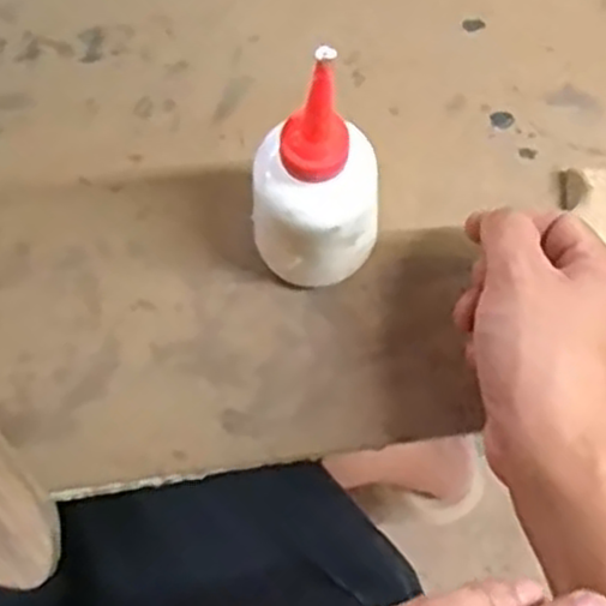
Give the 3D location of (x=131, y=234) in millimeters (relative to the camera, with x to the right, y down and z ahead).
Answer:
(-91, -38, 475)

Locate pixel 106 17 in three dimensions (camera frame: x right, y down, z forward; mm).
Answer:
(-115, -167, 507)

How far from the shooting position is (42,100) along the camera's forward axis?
496mm

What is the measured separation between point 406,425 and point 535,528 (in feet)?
0.373

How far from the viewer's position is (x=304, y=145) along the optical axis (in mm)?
359

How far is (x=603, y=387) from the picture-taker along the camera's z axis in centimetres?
34.4

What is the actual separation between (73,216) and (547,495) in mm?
281

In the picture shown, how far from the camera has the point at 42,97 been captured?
0.497 meters

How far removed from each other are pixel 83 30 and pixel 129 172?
94 millimetres

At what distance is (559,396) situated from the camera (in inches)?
13.45

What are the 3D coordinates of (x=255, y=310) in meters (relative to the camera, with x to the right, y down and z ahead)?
(-0.025, 0.002, 0.465)

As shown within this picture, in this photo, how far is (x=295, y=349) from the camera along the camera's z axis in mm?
458

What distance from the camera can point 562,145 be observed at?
0.483 m

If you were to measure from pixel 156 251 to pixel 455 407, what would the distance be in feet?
0.572

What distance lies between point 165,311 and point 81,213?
2.84 inches

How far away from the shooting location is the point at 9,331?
46.0cm

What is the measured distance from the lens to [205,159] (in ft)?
1.593
